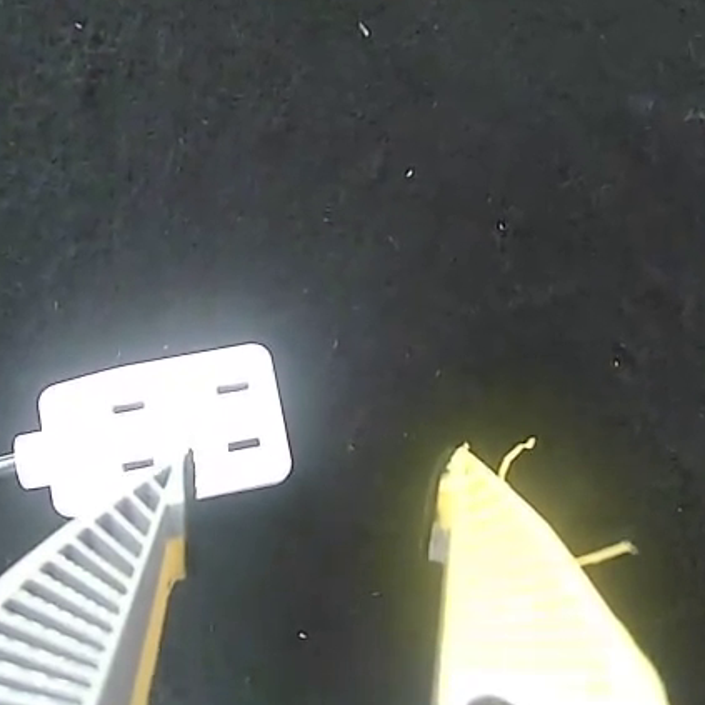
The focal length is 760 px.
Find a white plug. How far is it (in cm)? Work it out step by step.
Pixel: (112, 424)
Edge pixels: (16, 459), (282, 410)
Size in pixels = √((282 - 16)² + (459 - 410)²) = 270 px
Real size ≈ 6.0 cm
Distance = focal length · real size / size in pixels = 760 · 6.0 / 270 = 16.9 cm
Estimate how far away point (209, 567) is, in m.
0.17
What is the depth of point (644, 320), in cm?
19.9
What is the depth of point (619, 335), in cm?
19.7
